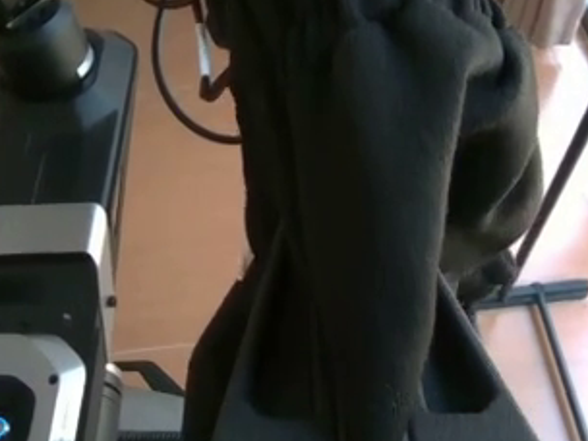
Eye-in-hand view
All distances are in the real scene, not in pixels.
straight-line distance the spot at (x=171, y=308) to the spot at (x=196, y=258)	0.15 m.
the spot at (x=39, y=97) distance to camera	0.61 m.
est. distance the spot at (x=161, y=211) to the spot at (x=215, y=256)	0.21 m.
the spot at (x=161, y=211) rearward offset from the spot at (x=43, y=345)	1.16 m.
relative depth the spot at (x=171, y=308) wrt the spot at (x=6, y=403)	1.01 m.
